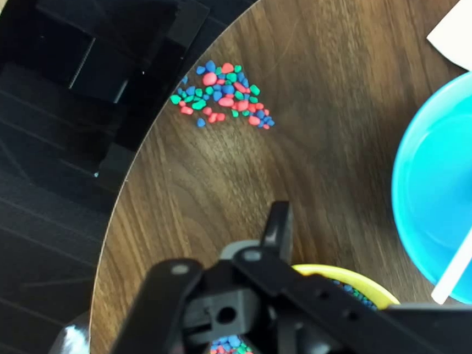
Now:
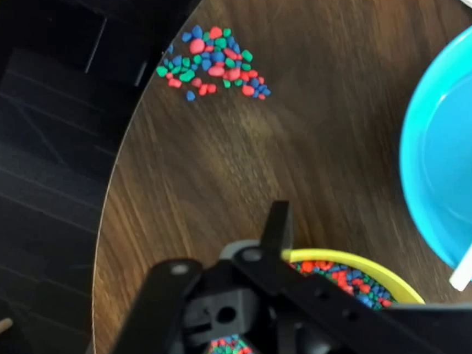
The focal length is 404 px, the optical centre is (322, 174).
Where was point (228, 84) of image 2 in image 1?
[236, 114]
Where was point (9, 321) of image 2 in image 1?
out of view
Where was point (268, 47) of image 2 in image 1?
[274, 84]
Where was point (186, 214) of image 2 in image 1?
[189, 231]
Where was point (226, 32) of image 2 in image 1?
[237, 68]
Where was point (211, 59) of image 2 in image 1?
[222, 91]
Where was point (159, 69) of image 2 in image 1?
[173, 97]
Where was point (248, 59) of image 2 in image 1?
[256, 93]
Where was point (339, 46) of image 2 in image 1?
[337, 86]
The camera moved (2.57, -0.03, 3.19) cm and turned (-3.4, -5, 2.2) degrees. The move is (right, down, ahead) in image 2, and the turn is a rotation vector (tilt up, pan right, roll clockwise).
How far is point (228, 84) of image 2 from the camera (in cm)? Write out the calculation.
In image 1: (236, 114)
Lens distortion: small
Corrected for the turn = (236, 114) rotated by (3.4, 5, -2.2) degrees = (269, 93)
Parallax in x = 269 − 228 = 41 px
Pixels from centre = 269 − 322 = -53 px
Depth = (focal length × move right − pixels from centre × move ahead) ÷ parallax = (404 × 2.57 − (-53) × 3.19) ÷ 41 = (1038.28 − (-169.07)) ÷ 41 = 1207.35 ÷ 41 = 29.4 cm
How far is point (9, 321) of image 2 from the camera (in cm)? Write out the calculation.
In image 1: out of view, so can't triangulate
Estimated depth ≈ 143.5 cm
